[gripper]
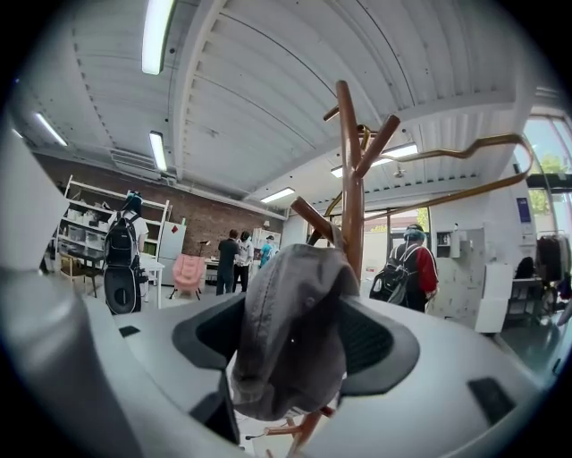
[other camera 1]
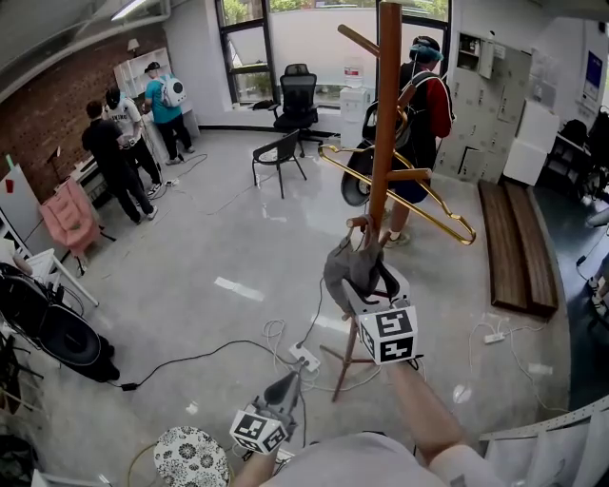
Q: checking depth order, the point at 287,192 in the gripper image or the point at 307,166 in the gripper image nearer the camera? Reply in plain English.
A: Closer: the point at 307,166 in the gripper image
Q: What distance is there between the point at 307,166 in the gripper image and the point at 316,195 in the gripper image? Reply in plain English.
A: Around 165 centimeters.
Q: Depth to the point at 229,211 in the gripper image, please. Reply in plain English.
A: That's 425 centimeters.
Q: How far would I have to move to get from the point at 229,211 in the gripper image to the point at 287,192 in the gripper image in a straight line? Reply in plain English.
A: roughly 238 centimeters
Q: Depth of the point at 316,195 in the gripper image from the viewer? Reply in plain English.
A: Somewhere near 371 centimeters.
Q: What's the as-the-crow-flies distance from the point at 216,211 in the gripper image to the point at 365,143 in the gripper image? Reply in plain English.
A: Estimated: 450 centimeters.
